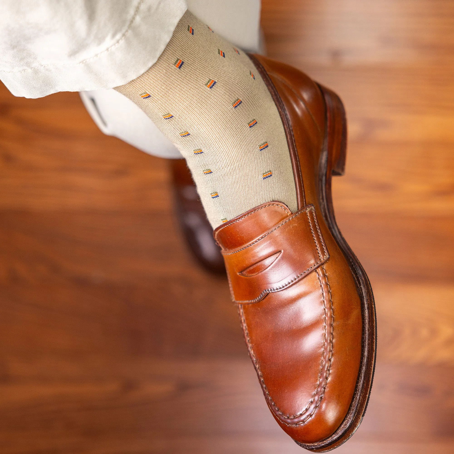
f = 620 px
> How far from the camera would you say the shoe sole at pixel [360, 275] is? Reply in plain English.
From the lens, the shoe sole at pixel [360, 275] is about 44.2 cm away.
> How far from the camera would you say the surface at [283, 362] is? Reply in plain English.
From the lens, the surface at [283, 362] is about 42.1 cm away.
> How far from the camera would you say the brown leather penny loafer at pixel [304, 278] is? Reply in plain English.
From the lens, the brown leather penny loafer at pixel [304, 278] is about 41.8 cm away.
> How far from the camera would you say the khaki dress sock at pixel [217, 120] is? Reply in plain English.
From the lens, the khaki dress sock at pixel [217, 120] is about 40.2 cm away.
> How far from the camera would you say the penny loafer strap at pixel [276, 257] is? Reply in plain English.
From the lens, the penny loafer strap at pixel [276, 257] is about 41.4 cm away.
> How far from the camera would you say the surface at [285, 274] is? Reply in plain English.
From the lens, the surface at [285, 274] is about 41.5 cm away.
